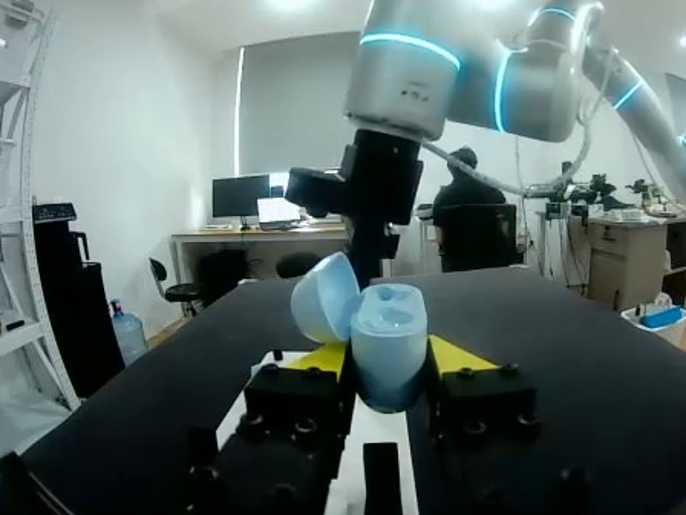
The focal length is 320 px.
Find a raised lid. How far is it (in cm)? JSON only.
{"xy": [323, 298], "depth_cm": 10.8}
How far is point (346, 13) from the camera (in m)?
2.313
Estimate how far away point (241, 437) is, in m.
0.064
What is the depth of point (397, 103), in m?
0.249
